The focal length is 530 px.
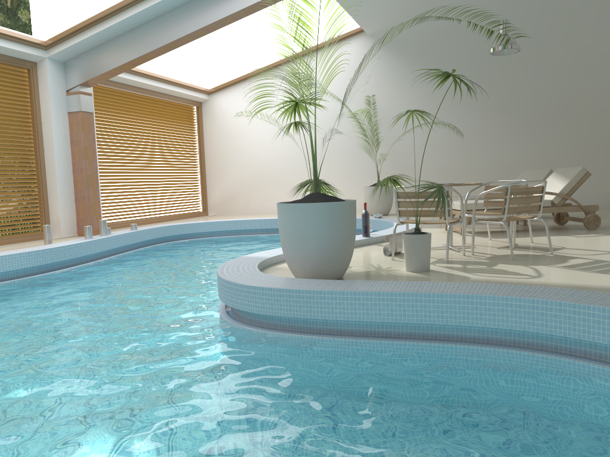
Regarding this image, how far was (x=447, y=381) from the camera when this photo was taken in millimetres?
2753

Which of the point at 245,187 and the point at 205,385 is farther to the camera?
the point at 245,187

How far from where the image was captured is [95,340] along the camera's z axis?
3.78 metres

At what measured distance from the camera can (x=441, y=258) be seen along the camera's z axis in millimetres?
5216

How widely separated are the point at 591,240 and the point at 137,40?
731 cm

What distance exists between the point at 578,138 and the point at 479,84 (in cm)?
235

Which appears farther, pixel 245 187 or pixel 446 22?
pixel 245 187

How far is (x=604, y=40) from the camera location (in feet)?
35.1

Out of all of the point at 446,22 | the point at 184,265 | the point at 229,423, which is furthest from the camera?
the point at 446,22

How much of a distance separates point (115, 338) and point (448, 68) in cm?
1017

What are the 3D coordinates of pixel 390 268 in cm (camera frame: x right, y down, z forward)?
(77, 36, 478)

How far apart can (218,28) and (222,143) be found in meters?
5.57

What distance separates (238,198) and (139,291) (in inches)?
335

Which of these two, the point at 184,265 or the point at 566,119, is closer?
the point at 184,265

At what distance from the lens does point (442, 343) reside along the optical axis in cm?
337

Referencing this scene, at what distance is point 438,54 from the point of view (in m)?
11.8

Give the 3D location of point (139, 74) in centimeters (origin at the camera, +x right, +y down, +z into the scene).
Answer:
(-348, -323, 1107)

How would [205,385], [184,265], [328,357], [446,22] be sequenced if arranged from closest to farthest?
[205,385] → [328,357] → [184,265] → [446,22]

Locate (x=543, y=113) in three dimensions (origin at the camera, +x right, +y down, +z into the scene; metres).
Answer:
(5.06, -2.45, 11.21)

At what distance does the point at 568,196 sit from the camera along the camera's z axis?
7.13 m

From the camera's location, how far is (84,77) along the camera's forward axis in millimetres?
9096

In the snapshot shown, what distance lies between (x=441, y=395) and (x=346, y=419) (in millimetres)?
525

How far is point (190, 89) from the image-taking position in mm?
12994
